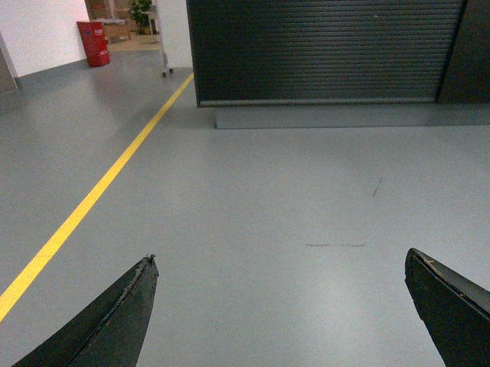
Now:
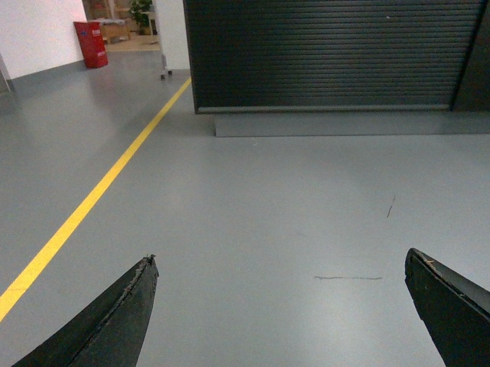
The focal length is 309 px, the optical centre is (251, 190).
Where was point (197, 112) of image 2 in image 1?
[199, 106]
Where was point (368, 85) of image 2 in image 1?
[359, 79]
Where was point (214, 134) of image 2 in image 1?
[215, 127]
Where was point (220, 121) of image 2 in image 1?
[221, 115]
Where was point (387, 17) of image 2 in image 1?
[375, 16]
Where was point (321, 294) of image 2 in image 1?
[313, 259]
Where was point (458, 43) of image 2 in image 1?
[441, 40]
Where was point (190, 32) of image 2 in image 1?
[193, 30]
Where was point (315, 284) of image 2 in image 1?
[308, 251]
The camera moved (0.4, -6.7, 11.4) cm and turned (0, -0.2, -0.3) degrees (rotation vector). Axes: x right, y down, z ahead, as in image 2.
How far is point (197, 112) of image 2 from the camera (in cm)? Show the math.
Match in image 1: (199, 106)
Lens distortion: small
With the camera's turn undone = (199, 106) rotated by (0, 0.2, 0.3) degrees = (201, 106)
Disparity in y = 106 - 112 = -6 px, too small to triangulate
Estimated depth ≈ 164.4 cm
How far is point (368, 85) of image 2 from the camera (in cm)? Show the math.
Match in image 1: (359, 79)
Lens distortion: small
With the camera's turn undone = (359, 79) rotated by (0, 0.2, 0.3) degrees = (361, 79)
Disparity in x = 361 - 368 = -7 px, too small to triangulate
Estimated depth ≈ 156.7 cm
